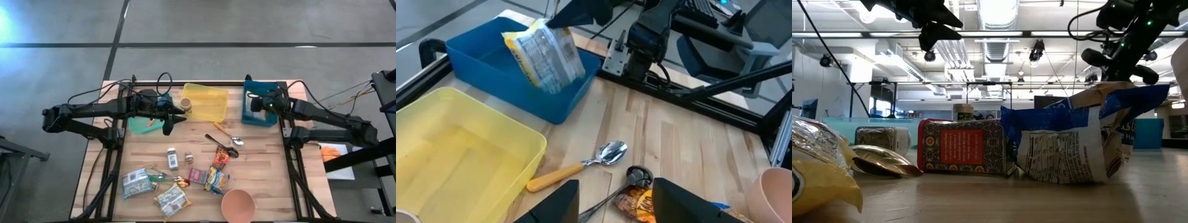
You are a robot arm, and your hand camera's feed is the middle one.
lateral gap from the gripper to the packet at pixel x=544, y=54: 9.2cm left
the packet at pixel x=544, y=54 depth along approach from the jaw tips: 35.5cm
